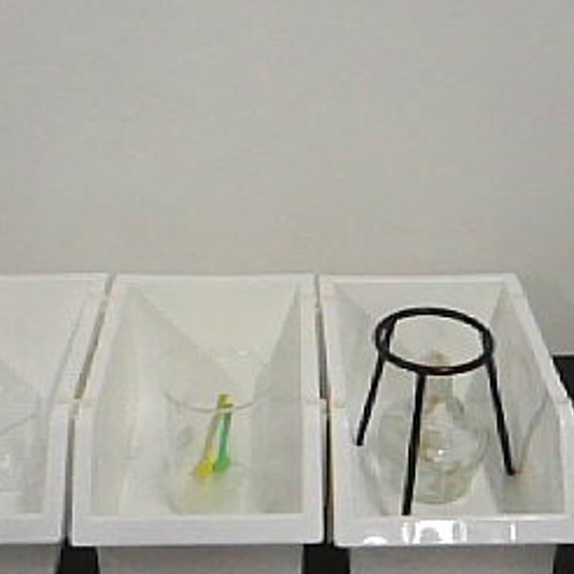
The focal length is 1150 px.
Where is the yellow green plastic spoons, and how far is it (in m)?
(218, 458), 0.821 m
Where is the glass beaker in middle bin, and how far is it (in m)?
(213, 451), 0.825 m
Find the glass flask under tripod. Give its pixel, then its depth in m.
(430, 458), 0.813 m
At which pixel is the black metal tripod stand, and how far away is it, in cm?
(386, 330), 88.6 cm
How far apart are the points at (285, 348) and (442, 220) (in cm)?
16.6
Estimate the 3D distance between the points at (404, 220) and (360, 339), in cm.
11.0
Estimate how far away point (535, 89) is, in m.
0.889
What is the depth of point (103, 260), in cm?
94.4
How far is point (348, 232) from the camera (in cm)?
93.9
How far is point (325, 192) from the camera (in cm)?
92.8
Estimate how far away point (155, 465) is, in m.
0.848
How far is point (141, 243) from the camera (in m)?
0.943
